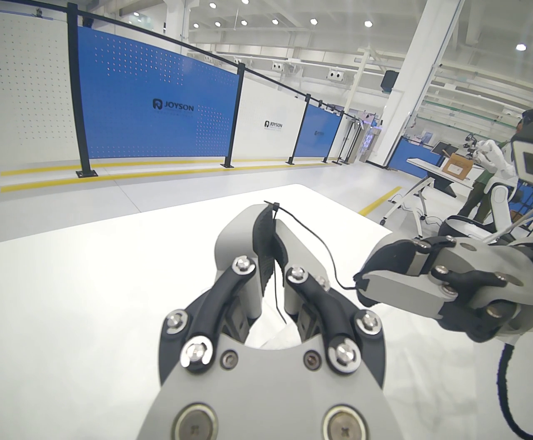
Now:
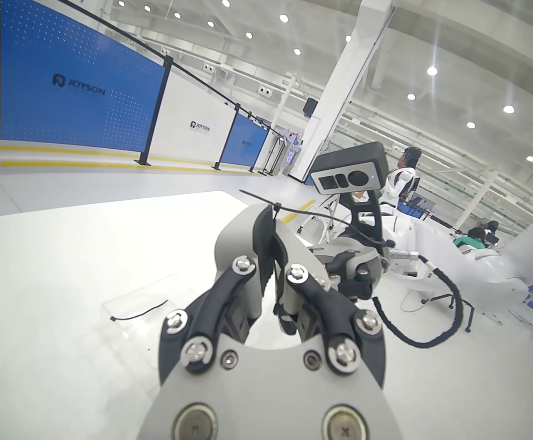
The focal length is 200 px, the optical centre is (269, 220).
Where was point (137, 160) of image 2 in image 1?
[223, 164]
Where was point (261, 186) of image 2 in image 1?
[336, 176]
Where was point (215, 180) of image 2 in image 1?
[290, 175]
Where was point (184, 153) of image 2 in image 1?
[260, 152]
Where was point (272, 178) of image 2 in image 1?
[348, 166]
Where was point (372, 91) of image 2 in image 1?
[467, 47]
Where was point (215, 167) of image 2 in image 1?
[289, 162]
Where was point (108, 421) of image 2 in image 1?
hidden
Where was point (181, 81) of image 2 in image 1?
[253, 84]
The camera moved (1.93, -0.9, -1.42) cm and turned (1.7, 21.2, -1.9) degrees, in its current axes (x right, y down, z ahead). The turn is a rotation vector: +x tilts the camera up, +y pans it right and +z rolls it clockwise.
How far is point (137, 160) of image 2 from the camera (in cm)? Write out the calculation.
In image 1: (223, 164)
Lens distortion: small
Without the rotation = (223, 164) rotated by (-1.7, -21.2, 1.9) degrees = (137, 158)
Parallax in y = 158 - 160 = -2 px, too small to triangulate
Depth by eye ≈ 227.7 cm
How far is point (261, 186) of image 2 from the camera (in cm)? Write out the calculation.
In image 1: (336, 176)
Lens distortion: small
Without the rotation = (336, 176) rotated by (-1.7, -21.2, 1.9) degrees = (261, 185)
Parallax in y = 185 - 186 = -1 px, too small to triangulate
Depth by eye ≈ 375.1 cm
